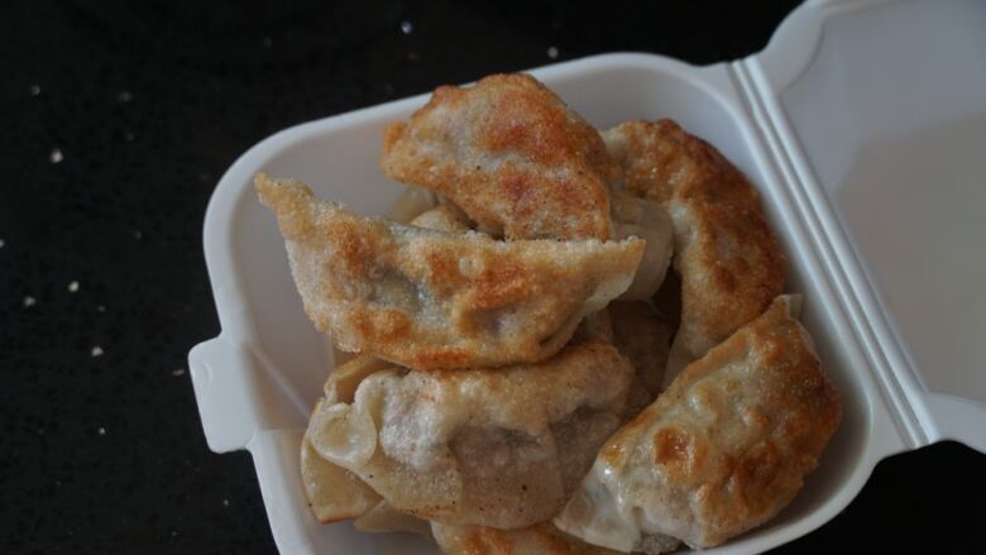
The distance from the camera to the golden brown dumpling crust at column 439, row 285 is 0.360m.
